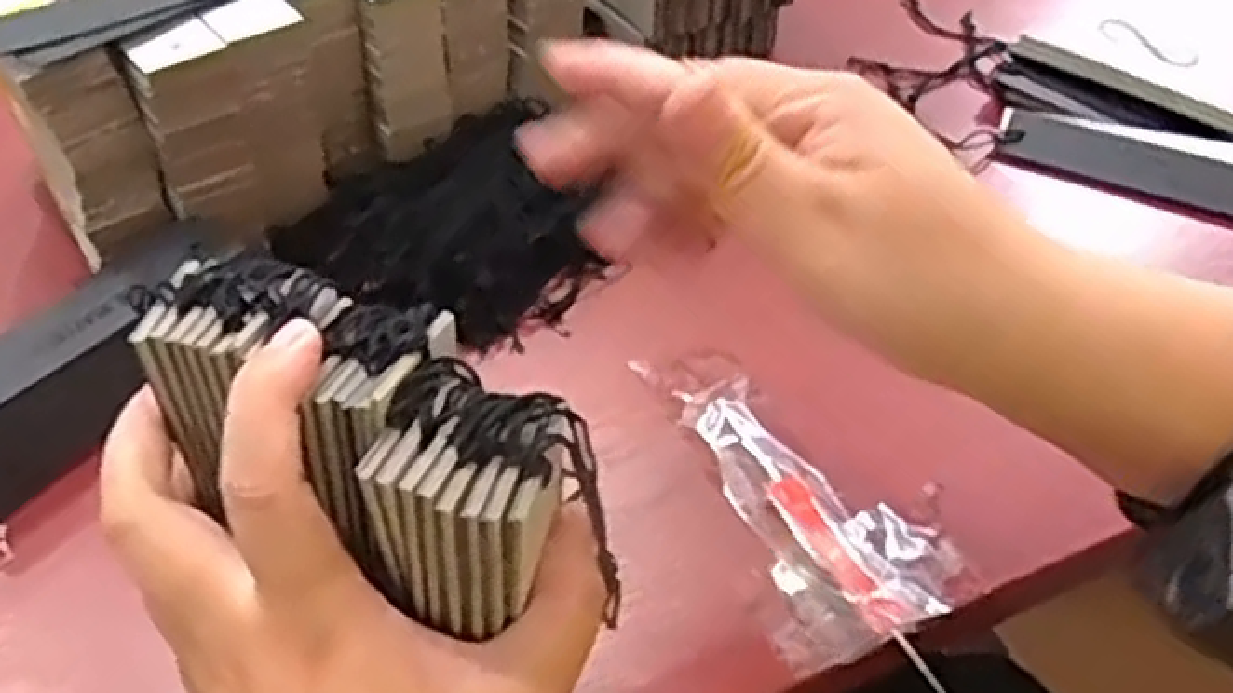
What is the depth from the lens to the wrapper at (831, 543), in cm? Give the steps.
Edge pixels: (735, 373), (868, 654)
Real size parallel to the image plane ≈ 10.9 cm
Apparent size = √((868 − 735)² + (654 − 373)²) = 311 px
Focal length ≈ 1130 px
Distance = focal length × real size / apparent size = 1130 × 10.9 / 311 = 39.6 cm
